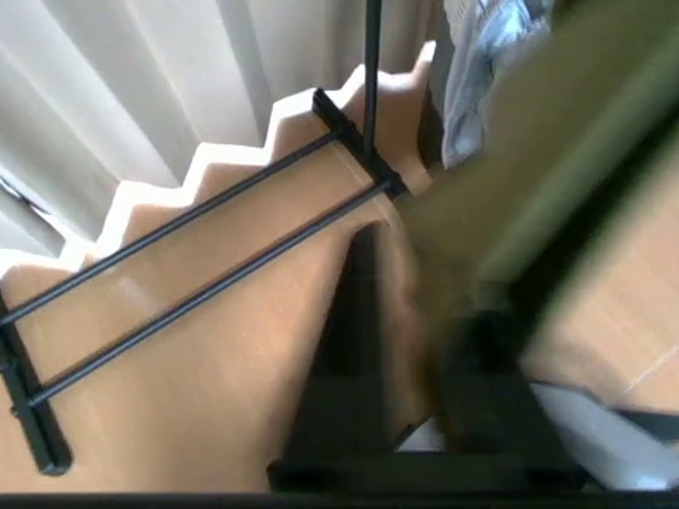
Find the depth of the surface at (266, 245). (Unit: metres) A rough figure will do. 0.92 m
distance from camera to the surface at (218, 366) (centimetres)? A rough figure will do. 83 cm
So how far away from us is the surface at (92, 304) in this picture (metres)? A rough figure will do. 0.88 m
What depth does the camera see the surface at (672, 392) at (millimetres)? 781 mm
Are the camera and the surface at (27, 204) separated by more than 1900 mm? no
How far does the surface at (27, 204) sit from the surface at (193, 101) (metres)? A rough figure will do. 0.33 m
